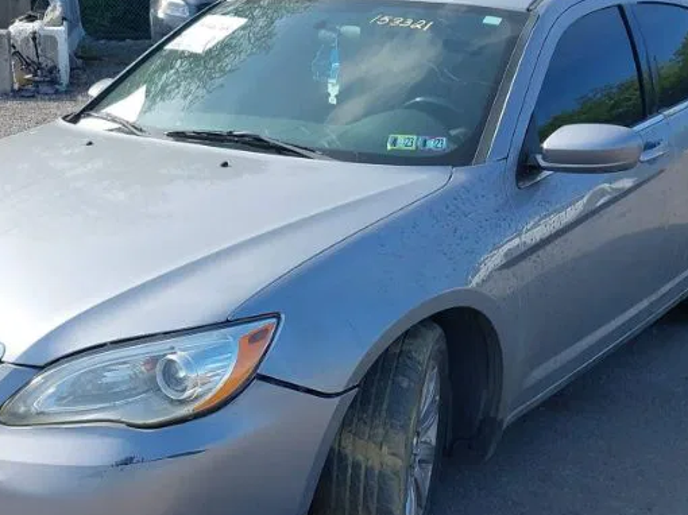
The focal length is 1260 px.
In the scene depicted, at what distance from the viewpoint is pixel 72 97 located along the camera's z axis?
13.4 meters

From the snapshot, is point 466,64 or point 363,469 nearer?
point 363,469

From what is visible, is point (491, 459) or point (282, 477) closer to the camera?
point (282, 477)

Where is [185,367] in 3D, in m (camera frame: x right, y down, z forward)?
(-0.38, 0.26, 2.98)

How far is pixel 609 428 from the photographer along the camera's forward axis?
4937 mm

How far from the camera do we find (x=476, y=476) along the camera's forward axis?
14.5ft

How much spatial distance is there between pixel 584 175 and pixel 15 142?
2.01 metres

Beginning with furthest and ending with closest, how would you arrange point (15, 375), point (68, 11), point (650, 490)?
1. point (68, 11)
2. point (650, 490)
3. point (15, 375)

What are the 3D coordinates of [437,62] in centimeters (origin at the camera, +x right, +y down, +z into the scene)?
(31, -65, 431)

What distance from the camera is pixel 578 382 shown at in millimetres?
5422

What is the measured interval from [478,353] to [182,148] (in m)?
1.18

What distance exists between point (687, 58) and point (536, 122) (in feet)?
5.11

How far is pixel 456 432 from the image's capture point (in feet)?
13.2

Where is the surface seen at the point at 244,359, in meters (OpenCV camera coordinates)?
(-0.24, 0.25, 3.02)

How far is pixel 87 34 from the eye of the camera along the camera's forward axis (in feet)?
63.1

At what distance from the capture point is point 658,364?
223 inches

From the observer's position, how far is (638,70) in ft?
16.3

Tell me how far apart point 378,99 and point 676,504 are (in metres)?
1.69

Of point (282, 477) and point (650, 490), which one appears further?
point (650, 490)

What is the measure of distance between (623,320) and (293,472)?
6.98ft

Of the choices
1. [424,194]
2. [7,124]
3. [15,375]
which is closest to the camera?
[15,375]

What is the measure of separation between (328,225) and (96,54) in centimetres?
1460

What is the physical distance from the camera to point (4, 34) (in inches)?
517
